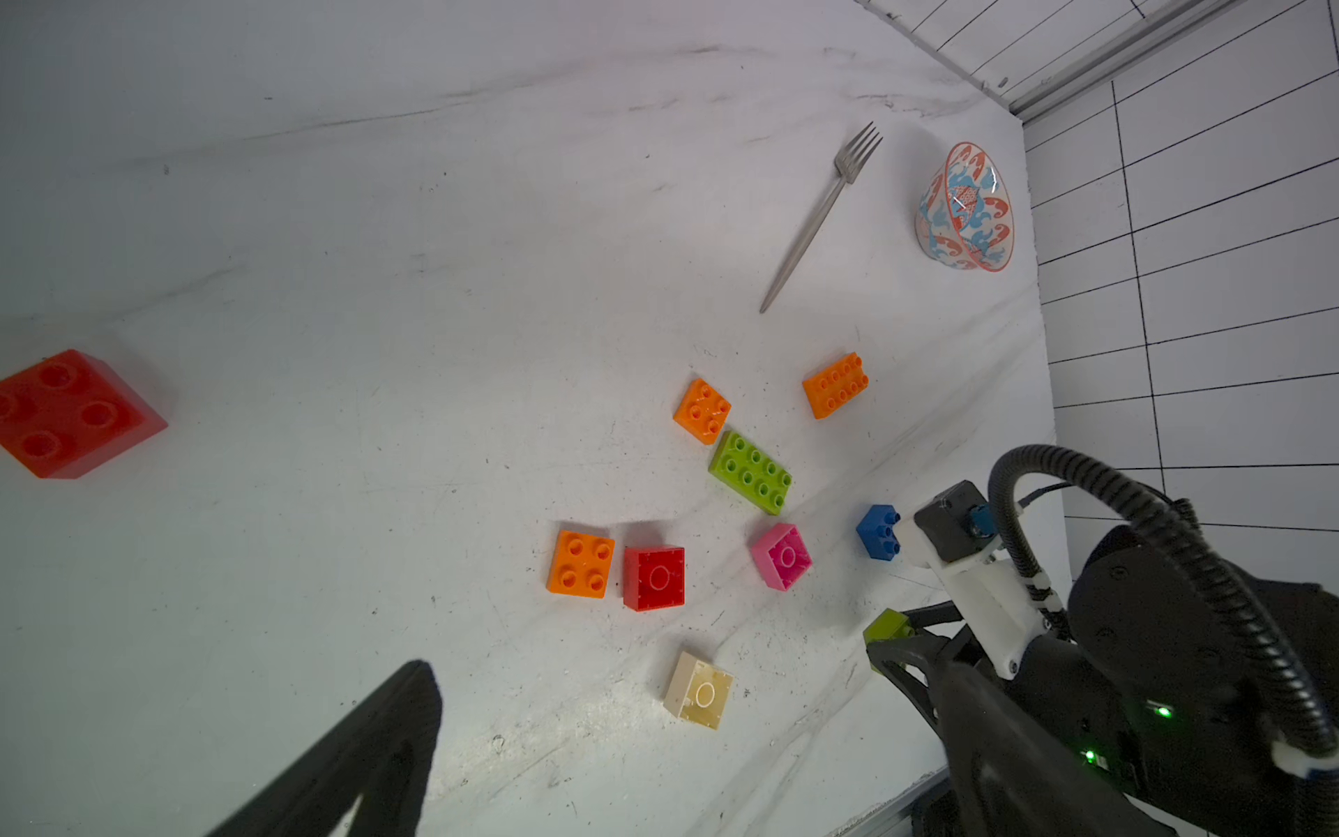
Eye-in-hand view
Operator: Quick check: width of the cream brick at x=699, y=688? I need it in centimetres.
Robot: 3.8 centimetres
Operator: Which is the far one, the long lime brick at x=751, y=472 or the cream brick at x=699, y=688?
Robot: the long lime brick
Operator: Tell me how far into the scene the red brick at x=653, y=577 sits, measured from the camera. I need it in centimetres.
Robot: 28.2 centimetres
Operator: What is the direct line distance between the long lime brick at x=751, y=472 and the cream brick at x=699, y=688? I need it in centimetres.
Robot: 13.2 centimetres
